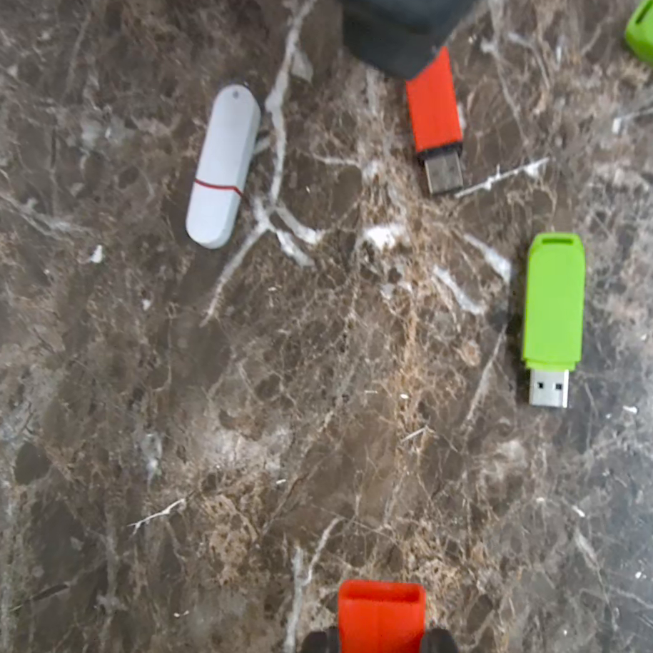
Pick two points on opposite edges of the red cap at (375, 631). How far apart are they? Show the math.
Physical size ~ 1.6 cm
Edges: (339, 629), (421, 635)
Size in pixels = sqrt((421 - 339)**2 + (635 - 629)**2) = 82 px
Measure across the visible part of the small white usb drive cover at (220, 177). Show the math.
Physical size ~ 6.1 cm
Edges: (204, 246), (242, 85)
Size in pixels = sqrt((242 - 204)**2 + (246 - 85)**2) = 165 px
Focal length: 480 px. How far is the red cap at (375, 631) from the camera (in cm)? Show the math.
Depth = focal length * physical size / size in pixels = 480 * 1.6 / 82 = 9.4 cm
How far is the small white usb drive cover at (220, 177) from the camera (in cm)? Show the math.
Depth = focal length * physical size / size in pixels = 480 * 6.1 / 165 = 17.7 cm
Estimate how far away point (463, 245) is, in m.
0.18
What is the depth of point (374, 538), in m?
0.17
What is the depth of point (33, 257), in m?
0.21
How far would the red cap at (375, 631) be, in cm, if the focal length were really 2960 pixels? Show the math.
Depth = focal length * physical size / size in pixels = 2960 * 1.6 / 82 = 57.8 cm
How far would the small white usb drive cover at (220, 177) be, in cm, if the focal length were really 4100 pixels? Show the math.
Depth = focal length * physical size / size in pixels = 4100 * 6.1 / 165 = 151.6 cm
